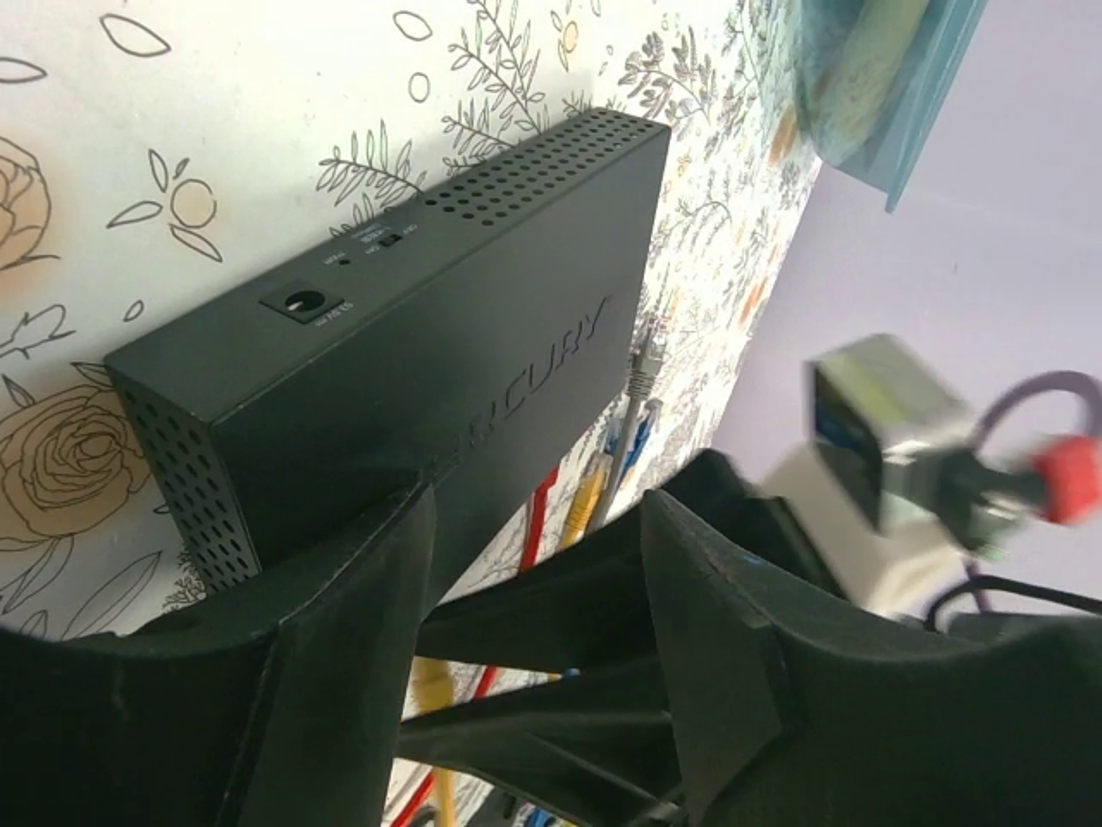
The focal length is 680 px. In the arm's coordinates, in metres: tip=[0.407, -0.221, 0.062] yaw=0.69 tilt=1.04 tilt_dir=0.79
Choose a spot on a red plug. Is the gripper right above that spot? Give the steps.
Red plug: at (1070, 464)
Spot straight below the gripper: (446, 461)
Offset right in the image ≈ 0.074 m
Offset up in the image ≈ 0.000 m
Image right, in the arm's axes = (cos(yaw), sin(yaw)) = (cos(0.69), sin(0.69)) = (0.771, 0.637)
Image up, in the arm's axes = (-sin(yaw), cos(yaw)) = (-0.637, 0.771)
Move = offset right × image right + offset up × image up = 0.074 × (0.771, 0.637) + 0.000 × (-0.637, 0.771) = (0.057, 0.047) m
Goal = tip + move = (0.407, -0.221) + (0.057, 0.047) = (0.464, -0.174) m
Distance to move = √(0.057² + 0.047²) = 0.074 m
Lined up (within 0.02 m)? 0.074 ≥ 0.02, so no
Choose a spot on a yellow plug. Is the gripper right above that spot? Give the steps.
Yellow plug: at (434, 688)
Spot straight below the gripper: (446, 461)
Offset right in the image ≈ -0.010 m
Offset up in the image ≈ -0.123 m
Image right, in the arm's axes = (cos(yaw), sin(yaw)) = (cos(0.69), sin(0.69)) = (0.771, 0.637)
Image up, in the arm's axes = (-sin(yaw), cos(yaw)) = (-0.637, 0.771)
Move = offset right × image right + offset up × image up = -0.010 × (0.771, 0.637) + (-0.123) × (-0.637, 0.771) = (0.071, -0.101) m
Goal = tip + move = (0.407, -0.221) + (0.071, -0.101) = (0.478, -0.322) m
Distance to move = √(0.071² + (-0.101)²) = 0.123 m
Lined up (within 0.02 m)? 0.123 ≥ 0.02, so no
